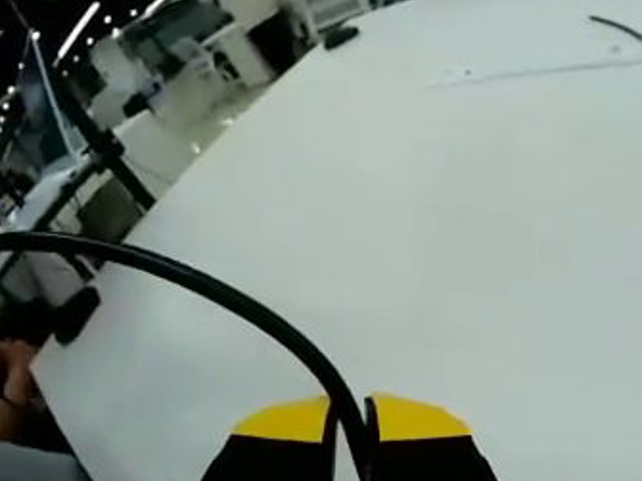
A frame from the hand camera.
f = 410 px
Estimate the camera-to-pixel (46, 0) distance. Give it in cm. 358.8
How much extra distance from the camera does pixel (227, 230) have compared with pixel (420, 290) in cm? 20.8
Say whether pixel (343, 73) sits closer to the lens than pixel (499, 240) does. no
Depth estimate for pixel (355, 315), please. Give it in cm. 29.2
